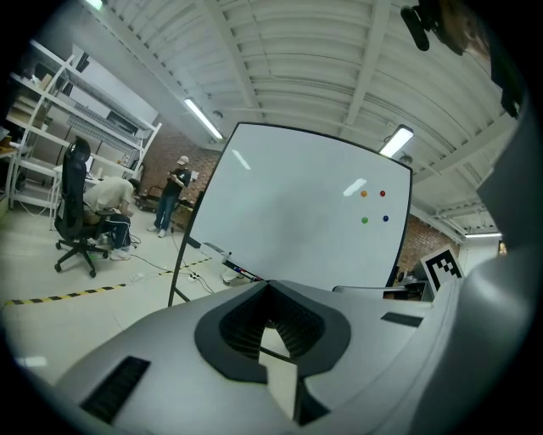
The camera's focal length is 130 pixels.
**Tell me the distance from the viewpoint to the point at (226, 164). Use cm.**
Roughly 77.2 cm.

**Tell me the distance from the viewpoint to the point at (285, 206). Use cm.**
Roughly 65.2 cm.

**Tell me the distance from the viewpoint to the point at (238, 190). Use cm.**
Roughly 72.5 cm.

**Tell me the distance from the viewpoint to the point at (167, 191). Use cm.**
Roughly 213.6 cm.

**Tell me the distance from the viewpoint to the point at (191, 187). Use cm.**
Roughly 338.8 cm.

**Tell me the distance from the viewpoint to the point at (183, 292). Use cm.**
Roughly 122.9 cm.

